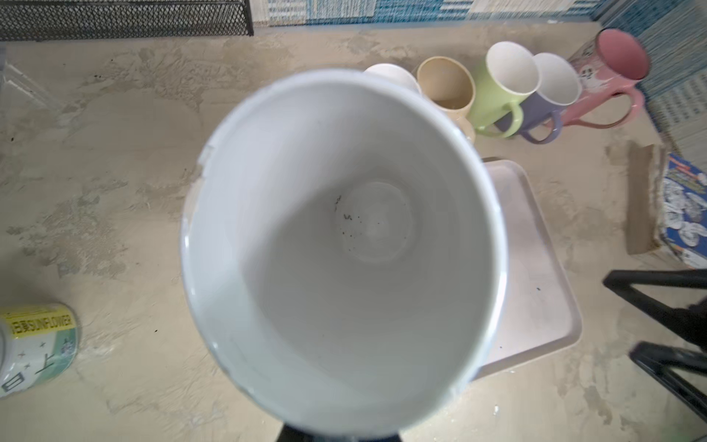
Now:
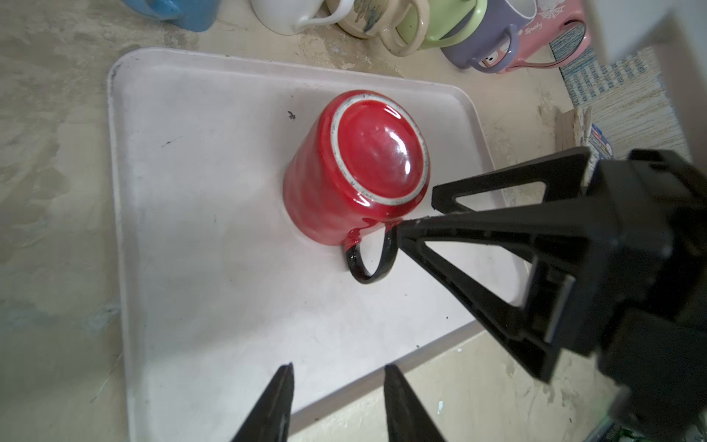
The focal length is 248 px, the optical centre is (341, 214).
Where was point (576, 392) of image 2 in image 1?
[640, 421]
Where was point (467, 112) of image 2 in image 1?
[519, 177]
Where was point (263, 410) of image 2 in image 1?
on the gripper
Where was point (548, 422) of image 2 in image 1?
[605, 440]
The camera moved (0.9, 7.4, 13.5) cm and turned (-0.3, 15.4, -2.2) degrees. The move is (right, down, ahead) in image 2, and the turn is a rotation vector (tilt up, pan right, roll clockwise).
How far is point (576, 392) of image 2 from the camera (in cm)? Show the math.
Match in image 1: (640, 421)
Lens distortion: small, but non-square pixels can throw off triangulation
Estimated depth ≈ 30.6 cm
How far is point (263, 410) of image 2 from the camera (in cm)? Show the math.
Match in image 1: it moves with the camera, so can't triangulate
Estimated depth ≈ 6.8 cm
